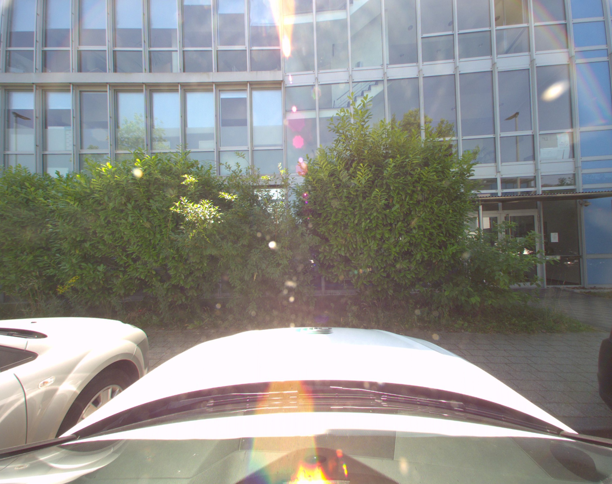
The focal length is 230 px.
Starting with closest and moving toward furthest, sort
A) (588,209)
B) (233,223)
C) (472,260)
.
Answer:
1. (233,223)
2. (472,260)
3. (588,209)

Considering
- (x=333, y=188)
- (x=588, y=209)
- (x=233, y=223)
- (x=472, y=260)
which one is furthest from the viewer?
(x=588, y=209)

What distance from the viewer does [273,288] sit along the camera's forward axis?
4491 millimetres

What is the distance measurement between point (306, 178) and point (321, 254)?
4.63 feet

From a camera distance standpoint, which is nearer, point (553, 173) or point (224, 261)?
point (224, 261)

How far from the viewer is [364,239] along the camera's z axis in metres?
3.83

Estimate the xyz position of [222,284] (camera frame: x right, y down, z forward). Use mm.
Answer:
(-1707, 850, 4468)

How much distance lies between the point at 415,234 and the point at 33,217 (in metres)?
7.20

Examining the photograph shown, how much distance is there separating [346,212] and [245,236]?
169cm

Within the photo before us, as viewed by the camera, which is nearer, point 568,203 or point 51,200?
point 51,200

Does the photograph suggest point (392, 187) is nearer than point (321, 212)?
Yes

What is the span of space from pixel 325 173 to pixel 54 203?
217 inches

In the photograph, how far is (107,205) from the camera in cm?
410

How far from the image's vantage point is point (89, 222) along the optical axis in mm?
4011

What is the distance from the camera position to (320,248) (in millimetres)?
4125

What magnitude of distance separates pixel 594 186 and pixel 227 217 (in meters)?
11.3

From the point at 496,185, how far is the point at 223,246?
1052 cm

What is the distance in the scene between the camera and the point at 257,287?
12.2 ft

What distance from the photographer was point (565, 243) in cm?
790

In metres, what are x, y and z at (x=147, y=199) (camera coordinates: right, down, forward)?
(-2.84, -0.71, 3.98)

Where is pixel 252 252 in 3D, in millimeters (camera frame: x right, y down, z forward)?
(-1002, 202, 3991)

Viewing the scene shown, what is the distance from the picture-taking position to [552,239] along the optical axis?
758cm

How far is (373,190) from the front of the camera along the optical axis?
134 inches
